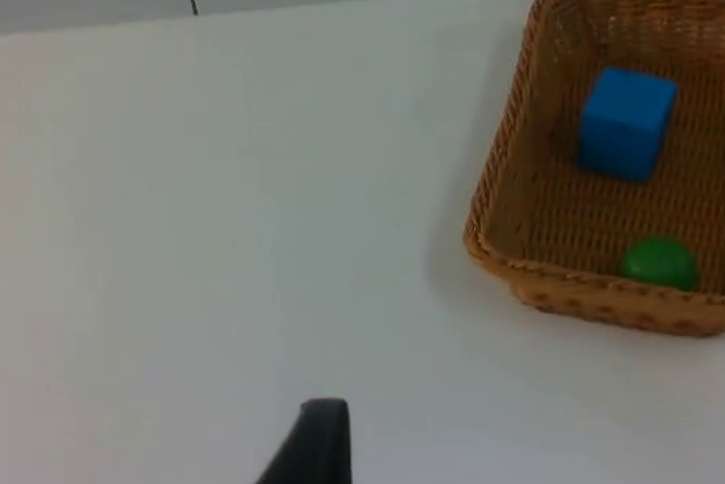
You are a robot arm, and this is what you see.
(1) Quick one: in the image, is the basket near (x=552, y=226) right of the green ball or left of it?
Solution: left
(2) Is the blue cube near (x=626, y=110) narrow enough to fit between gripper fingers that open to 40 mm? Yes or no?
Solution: no
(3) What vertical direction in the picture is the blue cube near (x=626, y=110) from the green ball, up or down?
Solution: up
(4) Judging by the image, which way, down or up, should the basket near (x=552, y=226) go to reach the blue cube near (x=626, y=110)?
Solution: up
